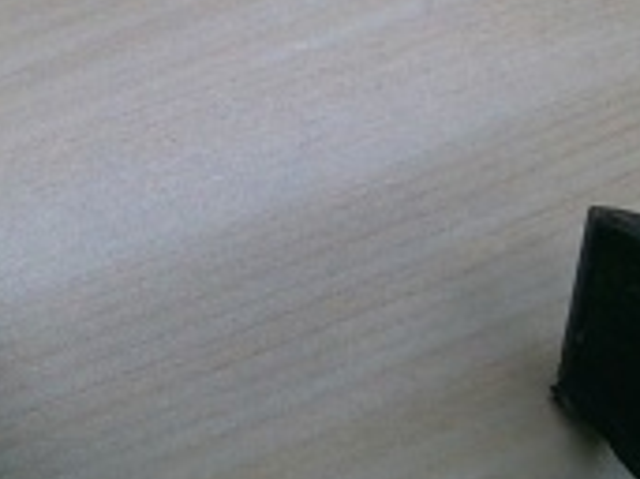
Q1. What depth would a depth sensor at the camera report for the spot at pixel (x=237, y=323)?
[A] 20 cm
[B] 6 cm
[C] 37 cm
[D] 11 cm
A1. D

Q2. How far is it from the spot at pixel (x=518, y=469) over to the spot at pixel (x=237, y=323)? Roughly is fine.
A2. 4 cm

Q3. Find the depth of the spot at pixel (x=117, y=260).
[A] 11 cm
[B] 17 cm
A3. A

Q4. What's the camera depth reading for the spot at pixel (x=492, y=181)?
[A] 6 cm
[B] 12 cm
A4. B

